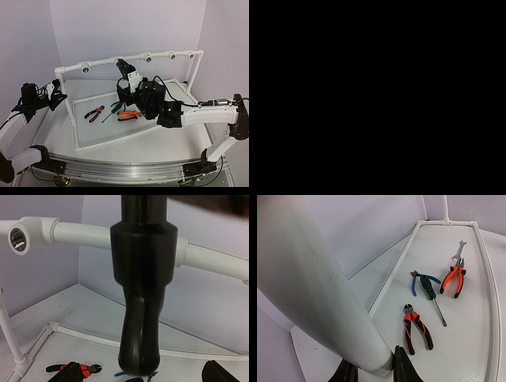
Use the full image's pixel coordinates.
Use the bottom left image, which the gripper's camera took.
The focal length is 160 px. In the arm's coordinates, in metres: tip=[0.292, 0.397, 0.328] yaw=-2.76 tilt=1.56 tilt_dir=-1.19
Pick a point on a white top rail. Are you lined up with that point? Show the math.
White top rail: pixel (85, 234)
Spot straight below the gripper: (142, 372)
Error right in the image ≈ -0.072 m
Error up in the image ≈ 0.117 m
Image right, in the arm's axes = (cos(yaw), sin(yaw)) = (cos(-2.76), sin(-2.76)) = (-0.928, -0.372)
Image up, in the arm's axes = (-sin(yaw), cos(yaw)) = (0.372, -0.928)
Move = error right * image right + error up * image up = -0.072 * (-0.928, -0.372) + 0.117 * (0.372, -0.928) = (0.110, -0.082) m
Goal = tip + move = (0.292, 0.397) + (0.110, -0.082) = (0.402, 0.315) m
Length of the move = sqrt(0.110^2 + (-0.082)^2) = 0.137 m
Lined up (within 0.02 m)? 0.137 >= 0.02, so no
